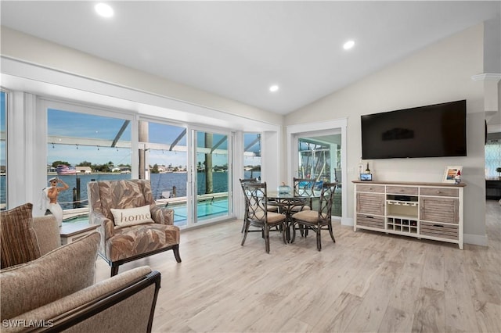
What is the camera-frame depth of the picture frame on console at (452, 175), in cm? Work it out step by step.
Edge pixels: (443, 174), (461, 174)
Physical size across the view ≈ 26.8 cm
Apparent size = 461 - 443 = 18 px
Focal length ≈ 240 px
Depth = focal length · physical size / apparent size = 240 · 26.8 / 18 = 357.3 cm
